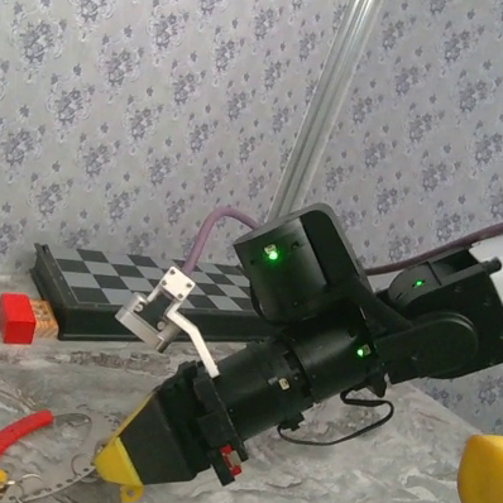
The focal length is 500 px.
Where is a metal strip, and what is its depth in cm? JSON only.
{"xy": [341, 77], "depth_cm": 90.8}
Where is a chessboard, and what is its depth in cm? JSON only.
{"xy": [86, 284], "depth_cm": 61.8}
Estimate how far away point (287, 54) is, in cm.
84.7
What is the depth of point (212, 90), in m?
0.787
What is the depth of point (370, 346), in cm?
31.8
